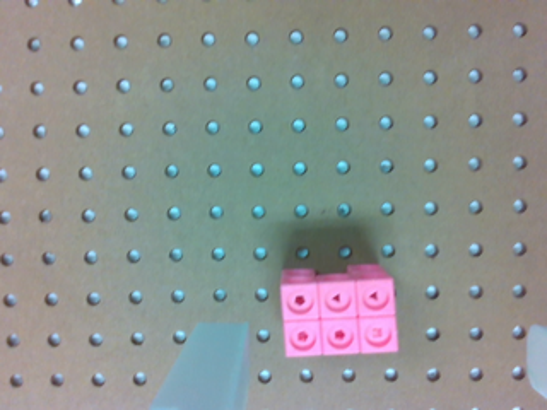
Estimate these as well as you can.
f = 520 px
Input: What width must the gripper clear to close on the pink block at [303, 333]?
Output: 0.019 m.
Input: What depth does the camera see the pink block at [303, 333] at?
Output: 0.279 m.
